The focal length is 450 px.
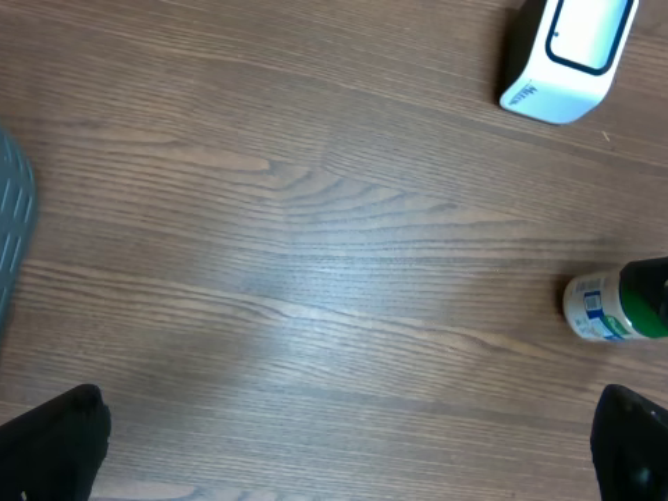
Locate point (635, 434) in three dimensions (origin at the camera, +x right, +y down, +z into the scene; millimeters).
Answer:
(55, 34, 83)

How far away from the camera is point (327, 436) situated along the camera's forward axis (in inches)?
15.63

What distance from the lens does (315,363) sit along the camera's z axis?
401 millimetres

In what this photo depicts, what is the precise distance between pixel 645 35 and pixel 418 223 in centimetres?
36.9

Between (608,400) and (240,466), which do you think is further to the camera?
(240,466)

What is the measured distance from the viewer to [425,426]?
16.42 inches

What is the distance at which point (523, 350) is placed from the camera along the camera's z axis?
1.468 feet

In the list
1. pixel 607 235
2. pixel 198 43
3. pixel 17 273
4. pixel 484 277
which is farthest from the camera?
pixel 607 235

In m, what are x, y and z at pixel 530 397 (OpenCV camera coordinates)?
(0.194, 0.145, 0.444)

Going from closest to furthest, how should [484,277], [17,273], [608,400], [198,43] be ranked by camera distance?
[608,400] < [17,273] < [198,43] < [484,277]

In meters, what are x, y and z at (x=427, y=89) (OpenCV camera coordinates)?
(0.094, -0.161, 0.455)

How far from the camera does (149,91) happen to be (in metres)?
0.40

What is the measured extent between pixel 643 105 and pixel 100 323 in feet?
1.99

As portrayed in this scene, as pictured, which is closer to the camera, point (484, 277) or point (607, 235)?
point (484, 277)

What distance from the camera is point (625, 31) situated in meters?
0.42

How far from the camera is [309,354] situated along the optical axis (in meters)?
0.40

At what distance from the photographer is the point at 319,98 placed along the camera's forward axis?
429mm

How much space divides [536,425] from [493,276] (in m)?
0.15

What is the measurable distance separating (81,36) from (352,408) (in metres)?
0.40

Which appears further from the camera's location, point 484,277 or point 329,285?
point 484,277

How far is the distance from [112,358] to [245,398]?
0.375 feet

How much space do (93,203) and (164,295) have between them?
0.318ft

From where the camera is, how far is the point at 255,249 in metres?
0.40
